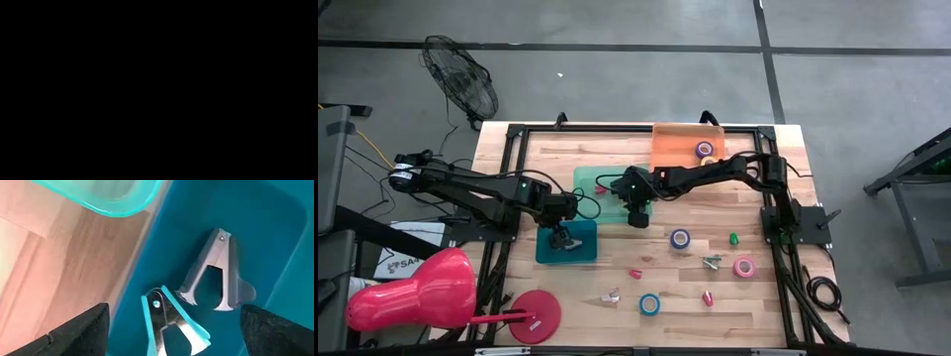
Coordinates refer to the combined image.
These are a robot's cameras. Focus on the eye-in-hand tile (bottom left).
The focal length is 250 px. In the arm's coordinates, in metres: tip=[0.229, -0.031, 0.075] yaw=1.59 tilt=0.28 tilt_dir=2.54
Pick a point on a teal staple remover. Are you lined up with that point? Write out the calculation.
Teal staple remover: at (157, 317)
Where the gripper would land: (152, 291)
Error right in the image: about 0.004 m
Error up in the image: about -0.017 m
Image right, in the arm's axes = (cos(yaw), sin(yaw)) = (cos(1.59), sin(1.59)) = (-0.019, 1.000)
Image up, in the arm's axes = (-sin(yaw), cos(yaw)) = (-1.000, -0.019)
Move = error right * image right + error up * image up = 0.004 * (-0.019, 1.000) + (-0.017) * (-1.000, -0.019) = (0.017, 0.004) m
Goal = tip + move = (0.229, -0.031) + (0.017, 0.004) = (0.246, -0.027) m
Length of the move = sqrt(0.017^2 + 0.004^2) = 0.017 m
Lined up (within 0.02 m)? 0.017 < 0.02, so yes
